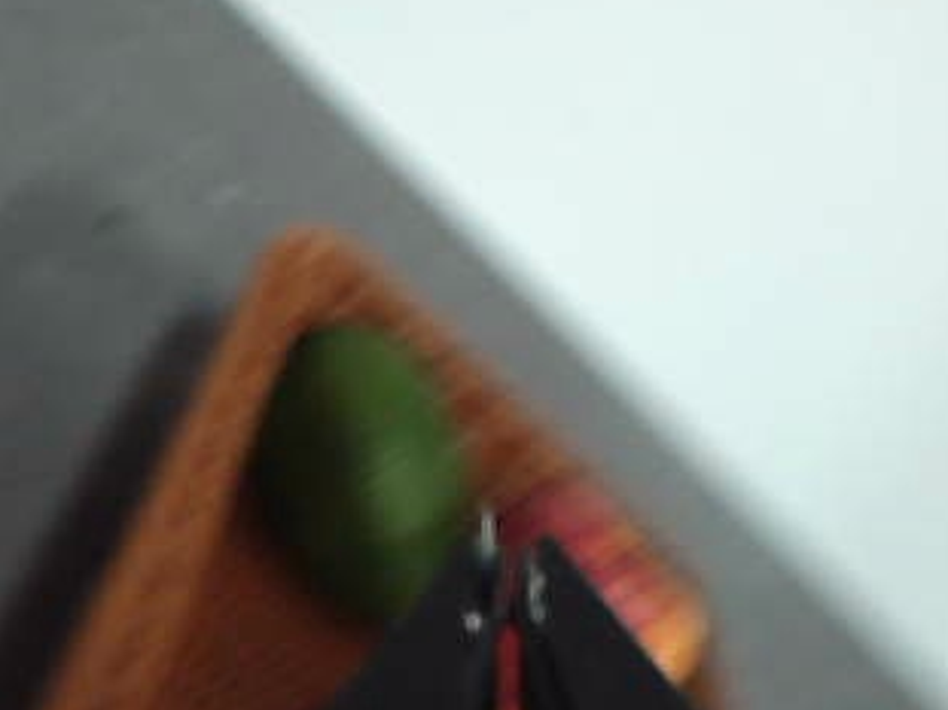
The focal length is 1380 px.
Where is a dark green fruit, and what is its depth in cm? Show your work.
Pixel: (355, 458)
Edge pixels: (275, 528), (443, 412)
Apparent size = √((443 − 275)² + (528 − 412)²) = 204 px
Actual size ≈ 5.8 cm
Distance = focal length × actual size / apparent size = 1380 × 5.8 / 204 = 39.2 cm
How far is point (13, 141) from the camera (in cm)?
42.2
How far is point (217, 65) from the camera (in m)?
0.58
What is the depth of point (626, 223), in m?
0.77
